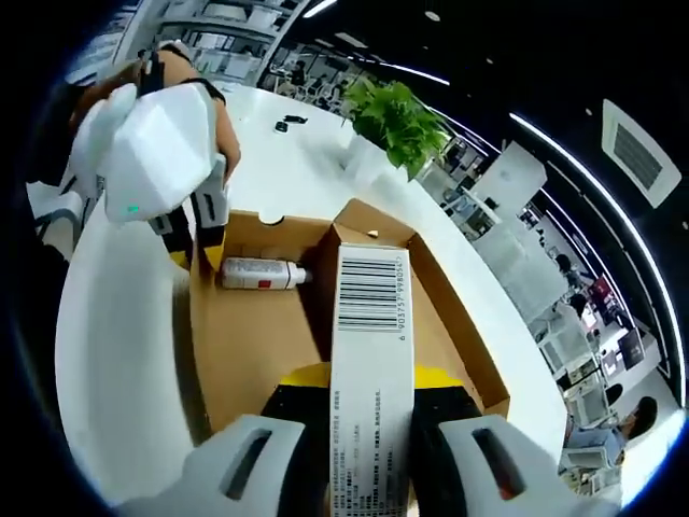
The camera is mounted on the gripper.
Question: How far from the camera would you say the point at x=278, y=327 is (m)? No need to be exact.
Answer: That's 0.24 m.

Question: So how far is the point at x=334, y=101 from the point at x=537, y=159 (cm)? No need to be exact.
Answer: About 486 cm, straight-line.

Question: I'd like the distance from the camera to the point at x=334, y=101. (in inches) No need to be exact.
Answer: Looks like 176 in.

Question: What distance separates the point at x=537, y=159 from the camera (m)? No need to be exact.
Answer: 3.38 m from the camera.

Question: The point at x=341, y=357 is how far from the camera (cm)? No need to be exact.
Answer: About 7 cm.

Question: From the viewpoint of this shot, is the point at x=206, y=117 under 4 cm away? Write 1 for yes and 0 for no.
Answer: 0

